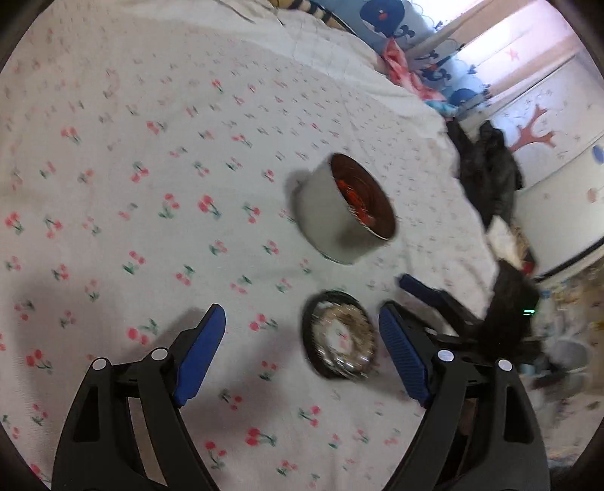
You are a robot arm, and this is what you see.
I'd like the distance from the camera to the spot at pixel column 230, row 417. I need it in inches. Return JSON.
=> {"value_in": 4.1}
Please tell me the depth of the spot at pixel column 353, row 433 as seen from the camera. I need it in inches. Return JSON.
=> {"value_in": 5.5}
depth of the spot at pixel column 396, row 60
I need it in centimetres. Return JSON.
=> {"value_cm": 71.7}
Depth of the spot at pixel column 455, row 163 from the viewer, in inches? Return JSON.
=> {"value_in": 31.1}
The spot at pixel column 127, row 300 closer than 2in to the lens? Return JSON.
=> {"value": false}
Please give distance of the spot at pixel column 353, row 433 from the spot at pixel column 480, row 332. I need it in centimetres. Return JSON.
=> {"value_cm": 15.5}
